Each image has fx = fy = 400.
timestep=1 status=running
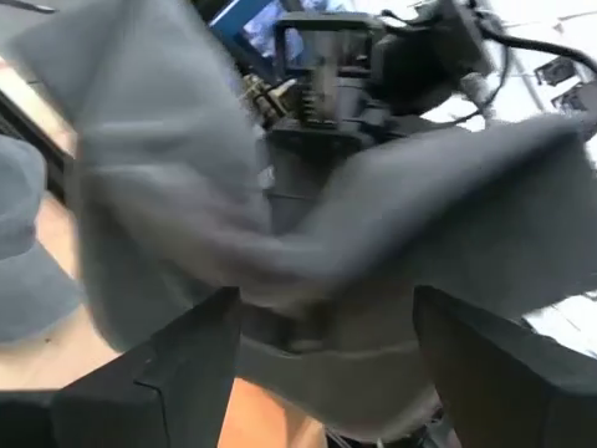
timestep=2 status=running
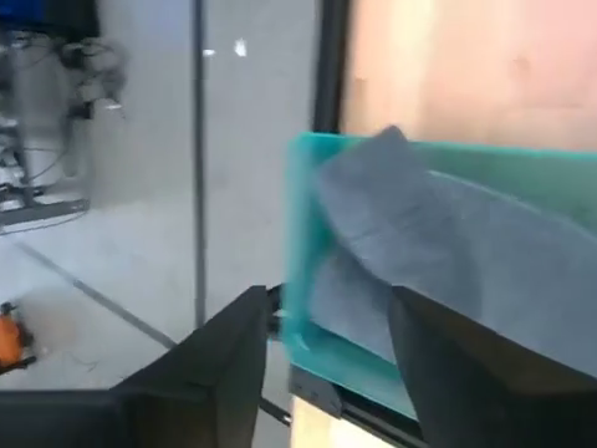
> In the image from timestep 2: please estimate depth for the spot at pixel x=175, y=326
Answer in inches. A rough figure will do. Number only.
82
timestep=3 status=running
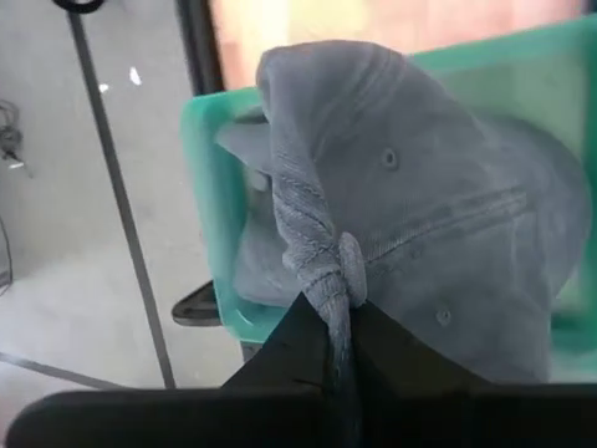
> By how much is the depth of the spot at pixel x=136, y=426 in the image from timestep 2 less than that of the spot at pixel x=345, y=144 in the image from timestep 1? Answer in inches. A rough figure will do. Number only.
7
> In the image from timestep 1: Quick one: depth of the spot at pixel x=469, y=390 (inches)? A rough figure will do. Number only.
3
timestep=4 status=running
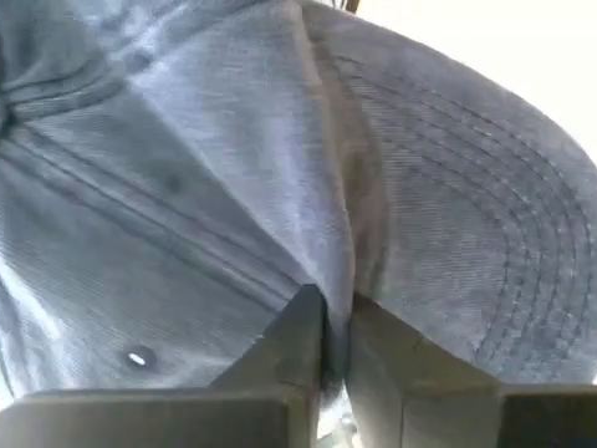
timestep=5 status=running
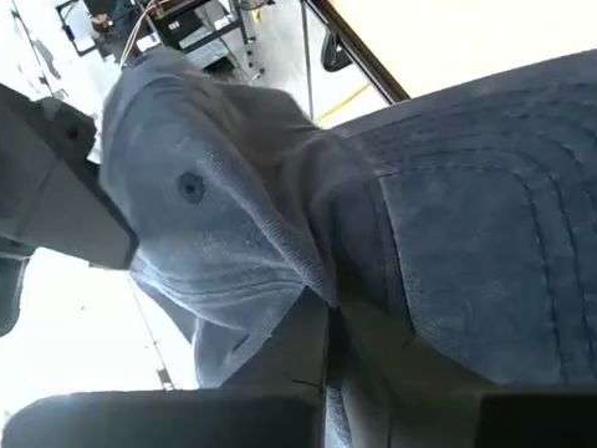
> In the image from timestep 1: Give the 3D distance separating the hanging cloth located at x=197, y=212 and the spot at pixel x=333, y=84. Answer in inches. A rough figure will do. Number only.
5
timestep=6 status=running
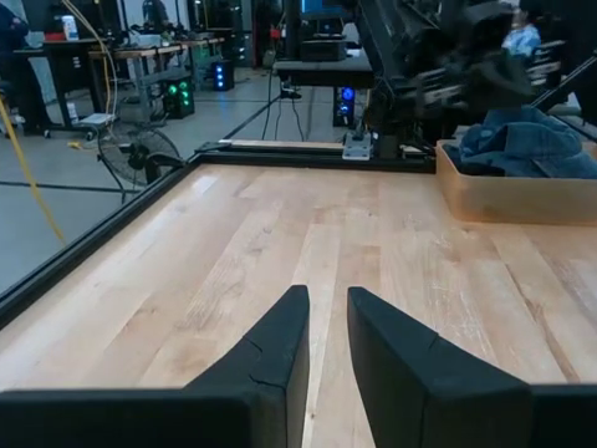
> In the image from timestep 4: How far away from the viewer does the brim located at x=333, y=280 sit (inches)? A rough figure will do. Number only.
4
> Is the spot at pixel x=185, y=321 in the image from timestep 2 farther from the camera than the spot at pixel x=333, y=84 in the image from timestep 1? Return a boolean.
True
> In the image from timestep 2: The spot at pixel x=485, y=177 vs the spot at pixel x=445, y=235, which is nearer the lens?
spot at pixel x=445, y=235
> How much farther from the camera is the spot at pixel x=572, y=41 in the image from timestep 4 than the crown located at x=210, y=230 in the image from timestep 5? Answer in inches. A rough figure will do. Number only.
7
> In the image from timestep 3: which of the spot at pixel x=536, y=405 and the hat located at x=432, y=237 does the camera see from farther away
hat located at x=432, y=237
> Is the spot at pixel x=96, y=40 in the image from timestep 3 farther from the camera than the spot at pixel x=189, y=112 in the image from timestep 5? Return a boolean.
True
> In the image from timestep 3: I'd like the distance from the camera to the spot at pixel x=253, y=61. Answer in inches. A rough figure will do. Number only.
12
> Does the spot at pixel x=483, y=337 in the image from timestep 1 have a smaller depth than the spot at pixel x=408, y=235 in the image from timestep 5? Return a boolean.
True
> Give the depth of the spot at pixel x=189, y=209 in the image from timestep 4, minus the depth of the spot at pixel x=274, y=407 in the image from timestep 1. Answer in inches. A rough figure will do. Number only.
-21
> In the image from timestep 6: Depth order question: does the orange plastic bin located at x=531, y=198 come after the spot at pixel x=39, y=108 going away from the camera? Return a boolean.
False
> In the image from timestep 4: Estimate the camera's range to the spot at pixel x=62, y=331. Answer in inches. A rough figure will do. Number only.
4
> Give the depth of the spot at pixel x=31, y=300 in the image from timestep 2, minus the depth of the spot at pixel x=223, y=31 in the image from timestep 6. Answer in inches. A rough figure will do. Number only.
-97
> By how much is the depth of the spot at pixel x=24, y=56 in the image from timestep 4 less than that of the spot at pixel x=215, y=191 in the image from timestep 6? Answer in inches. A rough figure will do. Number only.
22
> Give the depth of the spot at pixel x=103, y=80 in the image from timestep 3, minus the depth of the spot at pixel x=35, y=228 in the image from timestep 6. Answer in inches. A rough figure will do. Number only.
-33
